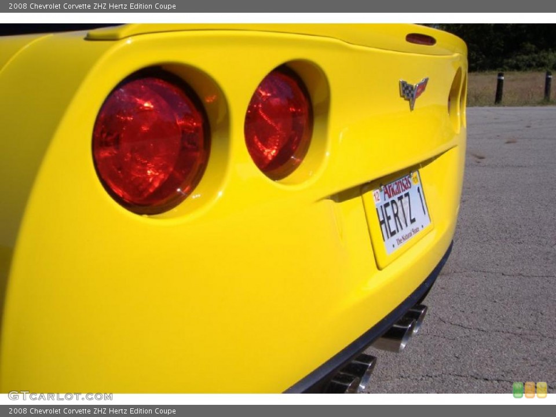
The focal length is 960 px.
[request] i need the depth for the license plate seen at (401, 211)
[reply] 5.8 feet.
